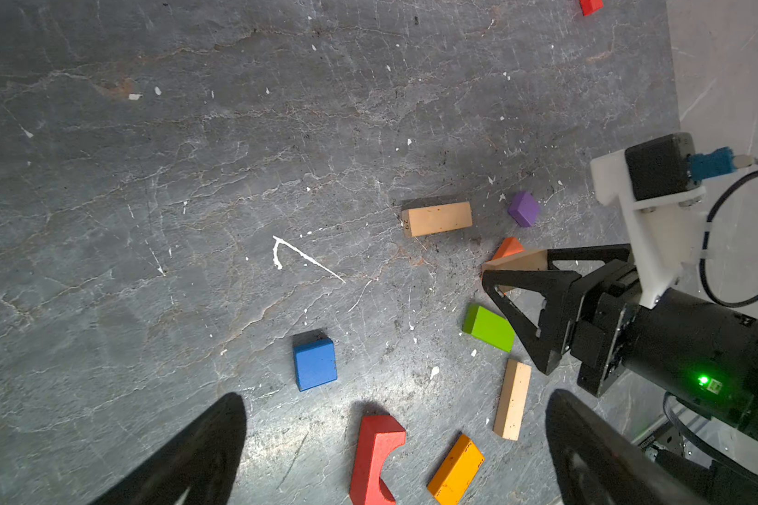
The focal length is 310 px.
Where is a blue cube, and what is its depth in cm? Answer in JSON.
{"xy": [315, 355], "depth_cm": 24.4}
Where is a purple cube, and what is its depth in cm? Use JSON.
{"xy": [524, 205], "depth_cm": 36.3}
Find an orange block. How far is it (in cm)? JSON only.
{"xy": [512, 242], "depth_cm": 35.2}
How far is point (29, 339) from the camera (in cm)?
18.3
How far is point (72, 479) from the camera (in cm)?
18.8
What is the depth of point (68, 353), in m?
0.19
